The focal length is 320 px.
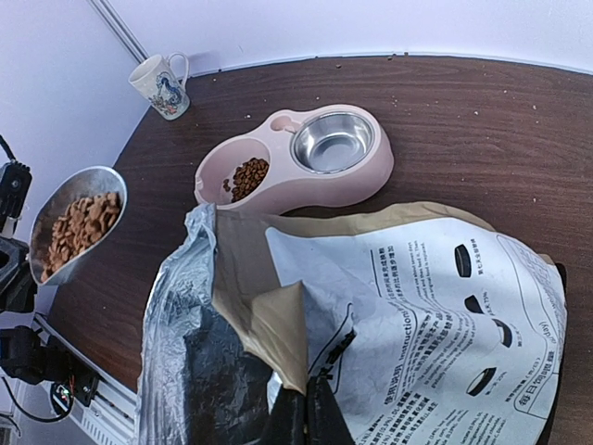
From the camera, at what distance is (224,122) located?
598mm

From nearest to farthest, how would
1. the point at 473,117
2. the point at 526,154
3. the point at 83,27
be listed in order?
the point at 526,154
the point at 473,117
the point at 83,27

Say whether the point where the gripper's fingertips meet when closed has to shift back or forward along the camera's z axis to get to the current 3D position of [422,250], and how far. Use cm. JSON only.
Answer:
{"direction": "forward", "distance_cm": 7.1}

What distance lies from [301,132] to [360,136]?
0.087 meters

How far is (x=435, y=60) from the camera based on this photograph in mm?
512

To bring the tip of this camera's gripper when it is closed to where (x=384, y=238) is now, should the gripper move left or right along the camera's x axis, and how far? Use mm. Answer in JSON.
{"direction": "right", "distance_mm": 45}

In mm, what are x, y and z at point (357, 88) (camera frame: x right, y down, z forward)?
(102, -239, 530)

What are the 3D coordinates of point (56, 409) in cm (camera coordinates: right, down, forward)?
(-47.4, 36.5, 40.1)

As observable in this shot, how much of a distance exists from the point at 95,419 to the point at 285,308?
52.9 cm

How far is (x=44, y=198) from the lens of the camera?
549mm

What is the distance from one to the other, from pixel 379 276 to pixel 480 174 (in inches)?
12.42

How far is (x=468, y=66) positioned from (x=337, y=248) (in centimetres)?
52.4

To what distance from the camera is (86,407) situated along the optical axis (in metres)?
0.389

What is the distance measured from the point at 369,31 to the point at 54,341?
90.3 centimetres

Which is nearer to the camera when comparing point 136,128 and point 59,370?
point 59,370

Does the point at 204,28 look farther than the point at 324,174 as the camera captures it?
Yes

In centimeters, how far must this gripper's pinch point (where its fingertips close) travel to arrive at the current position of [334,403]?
2.1

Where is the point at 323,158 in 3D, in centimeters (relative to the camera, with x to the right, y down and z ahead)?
(3.4, -9.2, 45.9)

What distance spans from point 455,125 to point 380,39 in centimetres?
26.5

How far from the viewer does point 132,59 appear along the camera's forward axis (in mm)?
722

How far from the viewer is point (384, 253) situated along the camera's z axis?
16.7cm

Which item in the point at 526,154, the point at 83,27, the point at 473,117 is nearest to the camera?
the point at 526,154

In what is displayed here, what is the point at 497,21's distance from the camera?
16.68 inches

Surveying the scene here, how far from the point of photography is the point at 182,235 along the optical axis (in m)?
0.494

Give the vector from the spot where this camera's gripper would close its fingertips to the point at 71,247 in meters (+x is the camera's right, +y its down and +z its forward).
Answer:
(-0.147, -0.037, 0.071)

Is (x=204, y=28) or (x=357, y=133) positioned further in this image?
(x=204, y=28)

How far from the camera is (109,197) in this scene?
16.4 centimetres
